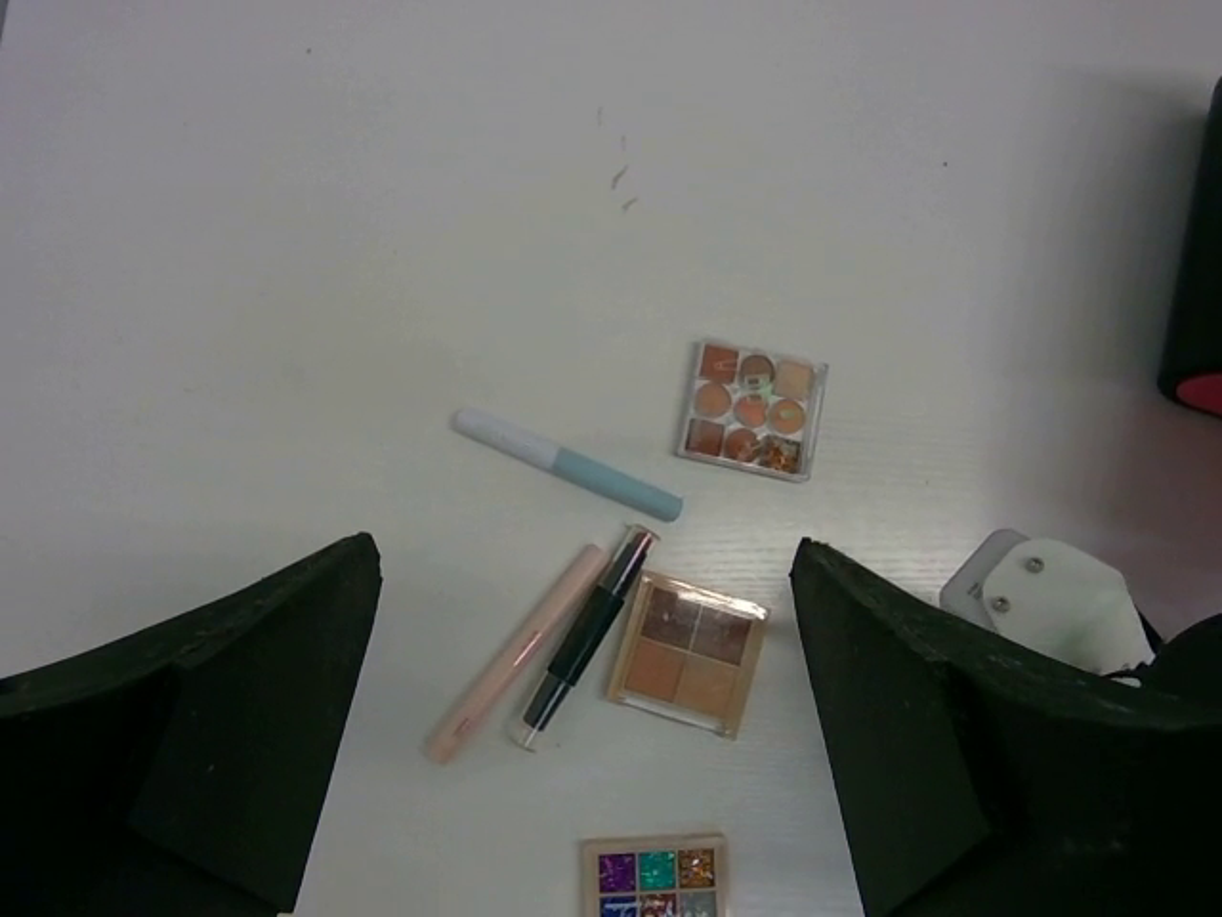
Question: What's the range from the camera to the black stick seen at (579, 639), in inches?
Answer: 14.5 in

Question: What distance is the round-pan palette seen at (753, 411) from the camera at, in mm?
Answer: 398 mm

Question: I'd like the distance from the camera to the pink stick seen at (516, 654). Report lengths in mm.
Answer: 371 mm

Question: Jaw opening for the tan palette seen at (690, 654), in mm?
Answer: 67 mm

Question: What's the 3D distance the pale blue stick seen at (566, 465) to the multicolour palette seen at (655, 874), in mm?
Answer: 204 mm

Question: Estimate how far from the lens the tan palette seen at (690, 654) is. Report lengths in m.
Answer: 0.376 m

